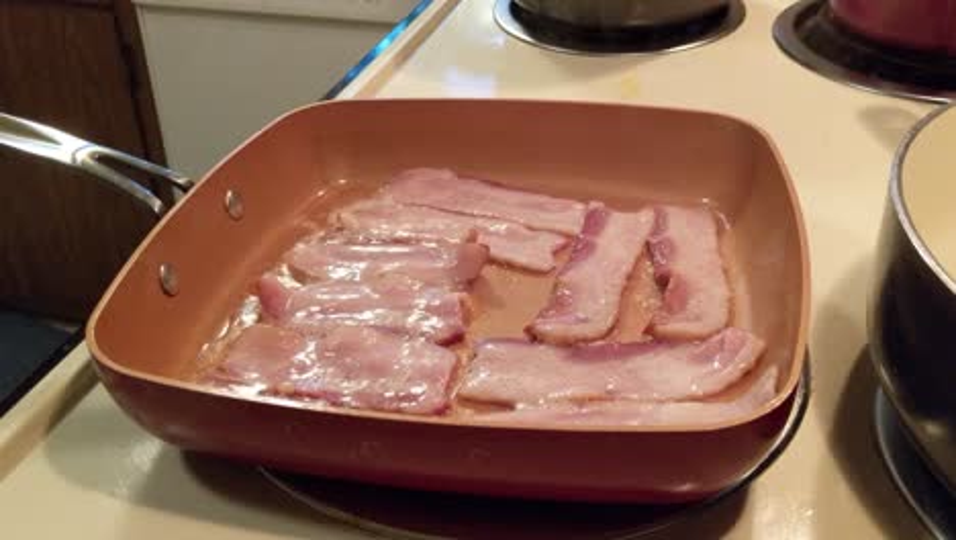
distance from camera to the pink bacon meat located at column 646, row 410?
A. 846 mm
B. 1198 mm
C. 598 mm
C
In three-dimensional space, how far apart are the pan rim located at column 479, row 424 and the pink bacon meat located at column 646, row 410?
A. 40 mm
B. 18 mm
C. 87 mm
C
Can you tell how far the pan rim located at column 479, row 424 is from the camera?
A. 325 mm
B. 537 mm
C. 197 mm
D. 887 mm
B
